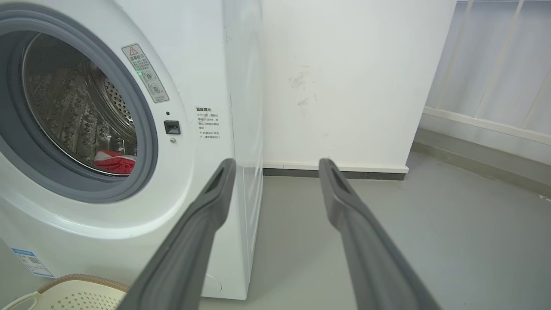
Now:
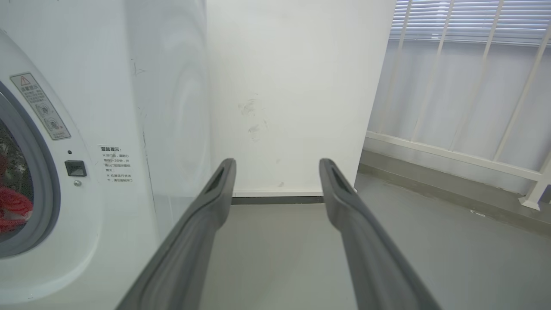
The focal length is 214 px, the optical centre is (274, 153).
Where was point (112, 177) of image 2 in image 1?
[203, 134]
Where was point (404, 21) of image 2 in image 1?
out of view
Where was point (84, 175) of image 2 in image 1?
[179, 133]
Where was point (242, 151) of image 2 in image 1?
[290, 124]
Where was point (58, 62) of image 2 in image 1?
[165, 32]
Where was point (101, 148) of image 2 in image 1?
[196, 108]
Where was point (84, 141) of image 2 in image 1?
[183, 102]
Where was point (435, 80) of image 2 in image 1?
[509, 47]
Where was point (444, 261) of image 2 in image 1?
[503, 244]
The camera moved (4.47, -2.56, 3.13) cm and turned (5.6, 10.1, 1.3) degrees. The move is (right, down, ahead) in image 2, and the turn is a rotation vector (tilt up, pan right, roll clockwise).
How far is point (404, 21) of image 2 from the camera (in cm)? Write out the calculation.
Same point in image 1: out of view, so can't triangulate
Depth by eye ≈ 123.3 cm
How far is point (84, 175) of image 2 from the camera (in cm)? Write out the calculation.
Same point in image 1: (179, 133)
Lens distortion: too large to triangulate
Depth by eye ≈ 28.1 cm
